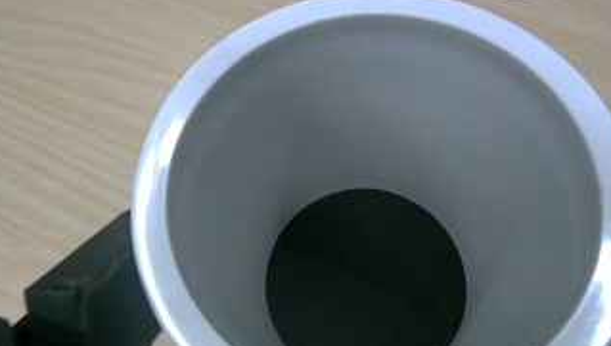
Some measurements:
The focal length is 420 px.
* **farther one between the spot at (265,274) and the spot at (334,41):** the spot at (265,274)
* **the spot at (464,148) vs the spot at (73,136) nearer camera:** the spot at (464,148)
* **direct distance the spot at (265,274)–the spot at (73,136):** 13.3 centimeters
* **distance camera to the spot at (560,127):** 6.9 centimeters
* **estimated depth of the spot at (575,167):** 6.7 centimeters
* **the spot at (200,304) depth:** 6.3 centimeters
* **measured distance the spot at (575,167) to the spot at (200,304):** 6.5 centimeters
